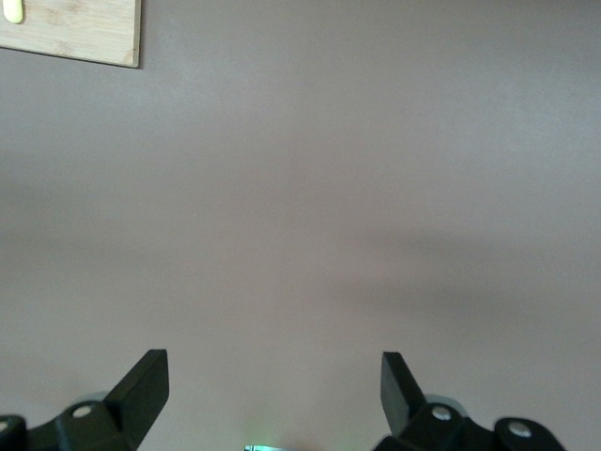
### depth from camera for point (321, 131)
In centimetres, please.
52.6 centimetres

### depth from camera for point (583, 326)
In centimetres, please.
58.4 centimetres

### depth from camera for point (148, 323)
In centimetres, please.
60.7 centimetres

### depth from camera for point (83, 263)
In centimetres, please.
58.5 centimetres

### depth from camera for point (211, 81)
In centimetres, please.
51.4 centimetres

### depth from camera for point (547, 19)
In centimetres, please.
48.3 centimetres

